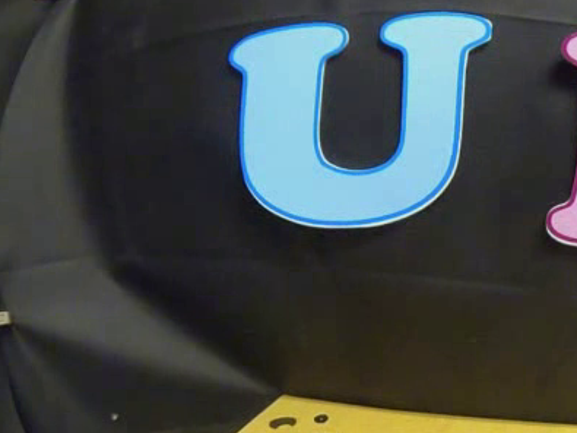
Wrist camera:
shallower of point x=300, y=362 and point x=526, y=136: Point x=526, y=136
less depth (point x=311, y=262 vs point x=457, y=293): Point x=457, y=293
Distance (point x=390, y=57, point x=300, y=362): 49.4 centimeters
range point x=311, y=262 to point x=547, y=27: 45.5 centimeters
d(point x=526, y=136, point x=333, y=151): 23.7 centimeters
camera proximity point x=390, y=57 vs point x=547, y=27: Point x=547, y=27
